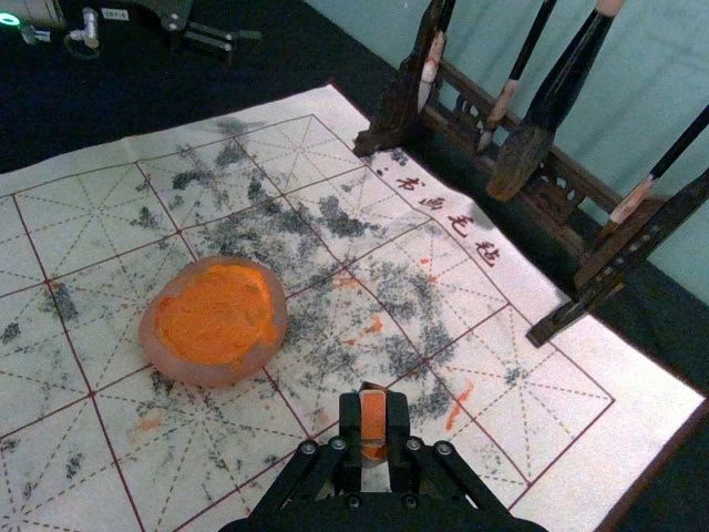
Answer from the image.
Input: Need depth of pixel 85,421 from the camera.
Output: 0.260 meters.
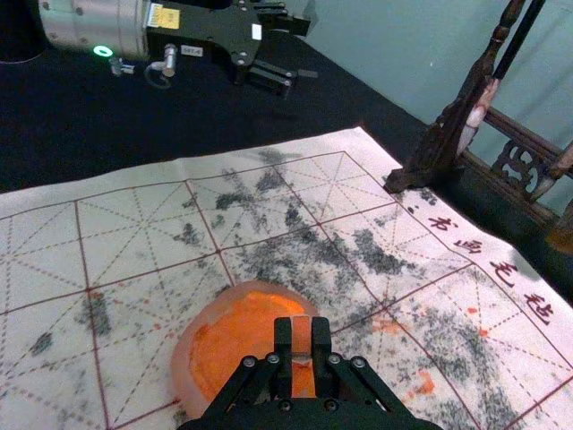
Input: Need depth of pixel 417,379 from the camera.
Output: 0.229 meters.
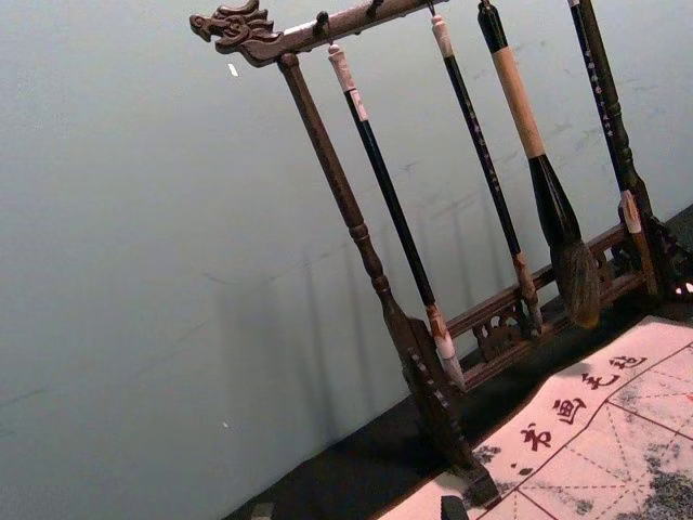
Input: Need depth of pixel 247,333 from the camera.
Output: 0.384 meters.
